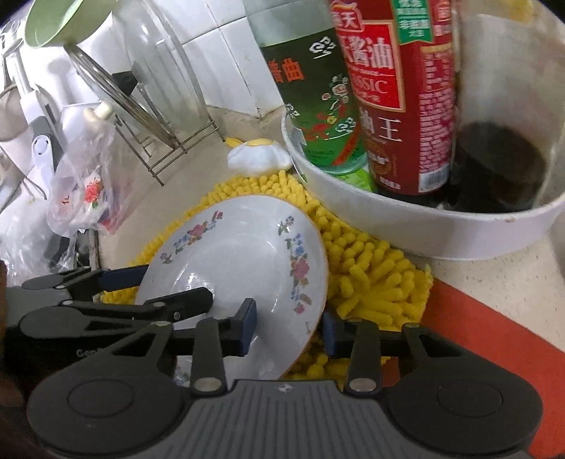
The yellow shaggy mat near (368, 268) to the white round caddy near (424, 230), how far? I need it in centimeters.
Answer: 4.4 cm
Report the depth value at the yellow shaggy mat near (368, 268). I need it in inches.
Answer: 6.2 in
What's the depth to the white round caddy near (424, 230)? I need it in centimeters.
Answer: 13.8 cm
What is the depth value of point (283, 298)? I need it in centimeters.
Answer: 14.7 cm
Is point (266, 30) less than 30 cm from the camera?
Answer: Yes
